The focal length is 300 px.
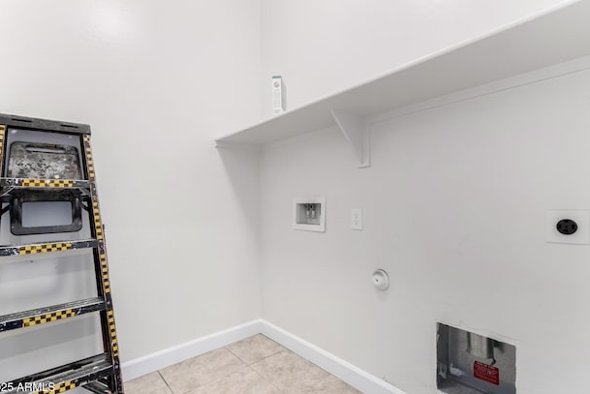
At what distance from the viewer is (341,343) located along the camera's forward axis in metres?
1.73

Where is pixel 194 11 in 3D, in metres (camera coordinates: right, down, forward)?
(-0.69, -1.27, 2.07)

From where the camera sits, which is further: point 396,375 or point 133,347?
point 133,347

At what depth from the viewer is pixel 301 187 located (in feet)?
6.54

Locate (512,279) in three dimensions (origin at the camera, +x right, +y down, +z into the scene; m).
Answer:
(0.80, 0.30, 1.10)

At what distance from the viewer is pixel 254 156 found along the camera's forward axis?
92.3 inches

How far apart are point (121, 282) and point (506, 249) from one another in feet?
6.32

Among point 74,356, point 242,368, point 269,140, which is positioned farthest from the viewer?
point 269,140

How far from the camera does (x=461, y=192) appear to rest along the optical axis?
123cm

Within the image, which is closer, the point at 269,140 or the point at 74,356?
the point at 74,356

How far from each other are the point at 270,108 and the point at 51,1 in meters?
1.35

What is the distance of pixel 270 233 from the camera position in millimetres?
2275

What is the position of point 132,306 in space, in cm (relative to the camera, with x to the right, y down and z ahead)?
(-96, 65, 178)

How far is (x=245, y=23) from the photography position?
2339 millimetres

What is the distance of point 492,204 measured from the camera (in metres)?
1.15

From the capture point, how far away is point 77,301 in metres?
1.46

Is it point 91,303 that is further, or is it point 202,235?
point 202,235

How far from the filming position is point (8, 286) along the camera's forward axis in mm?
1423

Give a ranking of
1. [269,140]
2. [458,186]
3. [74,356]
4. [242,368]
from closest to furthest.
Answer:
[458,186]
[74,356]
[242,368]
[269,140]

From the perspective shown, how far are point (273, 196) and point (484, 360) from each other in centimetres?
154

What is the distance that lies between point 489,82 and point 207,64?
1.76 metres

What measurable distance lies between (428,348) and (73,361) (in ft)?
5.80

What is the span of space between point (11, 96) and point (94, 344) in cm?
133
